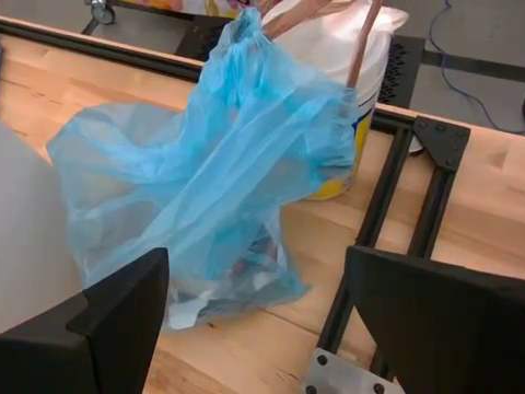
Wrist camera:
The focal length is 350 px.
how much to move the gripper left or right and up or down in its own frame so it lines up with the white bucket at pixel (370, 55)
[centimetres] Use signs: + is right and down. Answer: [9.6, -6.4]
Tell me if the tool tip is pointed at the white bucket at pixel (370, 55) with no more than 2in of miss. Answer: No.
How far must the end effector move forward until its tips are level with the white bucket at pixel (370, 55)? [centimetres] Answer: 18.0
